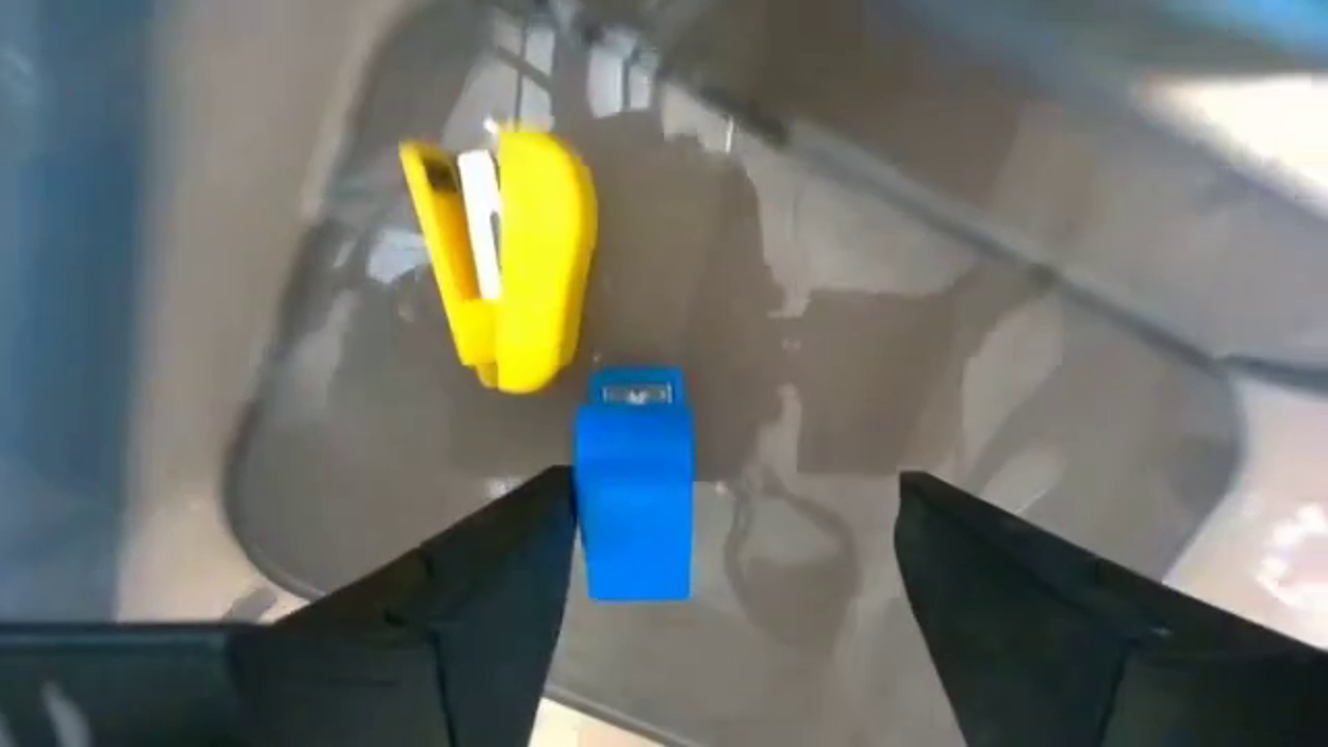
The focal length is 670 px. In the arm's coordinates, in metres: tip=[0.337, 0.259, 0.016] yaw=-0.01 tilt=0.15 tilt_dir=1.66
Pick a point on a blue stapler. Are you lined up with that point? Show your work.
Blue stapler: at (631, 499)
Going straight down, the gripper lands at: (725, 462)
Error right in the picture ~ -0.015 m
Error up in the picture ~ 0.003 m
Picture right, in the arm's axes = (cos(yaw), sin(yaw)) = (cos(-0.01), sin(-0.01)) = (1.000, -0.010)
Picture up, in the arm's axes = (-sin(yaw), cos(yaw)) = (0.010, 1.000)
Move = error right * picture right + error up * picture up = -0.015 * (1.000, -0.010) + 0.003 * (0.010, 1.000) = (-0.015, 0.003) m
Target = tip + move = (0.337, 0.259) + (-0.015, 0.003) = (0.322, 0.262) m
Distance to move = sqrt((-0.015)**2 + 0.003**2) = 0.015 m
Lined up (within 0.02 m)? 0.015 < 0.02, so yes
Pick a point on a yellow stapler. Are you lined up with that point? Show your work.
Yellow stapler: at (509, 262)
Going straight down, the gripper lands at: (725, 462)
Error right in the picture ~ -0.033 m
Error up in the picture ~ 0.038 m
Picture right, in the arm's axes = (cos(yaw), sin(yaw)) = (cos(-0.01), sin(-0.01)) = (1.000, -0.010)
Picture up, in the arm's axes = (-sin(yaw), cos(yaw)) = (0.010, 1.000)
Move = error right * picture right + error up * picture up = -0.033 * (1.000, -0.010) + 0.038 * (0.010, 1.000) = (-0.033, 0.038) m
Target = tip + move = (0.337, 0.259) + (-0.033, 0.038) = (0.304, 0.297) m
Distance to move = sqrt((-0.033)**2 + 0.038**2) = 0.050 m
Lined up (within 0.02 m)? 0.050 >= 0.02, so no
